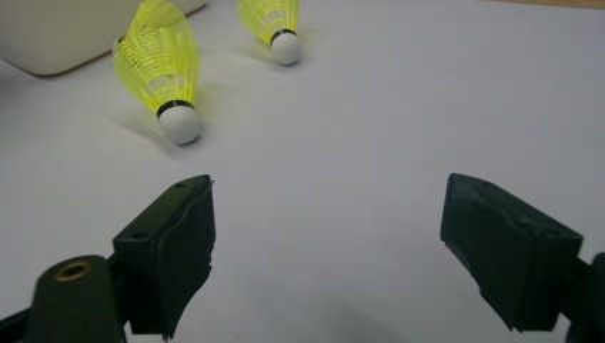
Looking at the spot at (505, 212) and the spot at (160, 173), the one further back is the spot at (160, 173).
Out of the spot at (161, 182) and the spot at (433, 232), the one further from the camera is the spot at (161, 182).
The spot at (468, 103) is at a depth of 22.6 cm.
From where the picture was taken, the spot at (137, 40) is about 22.5 cm away.
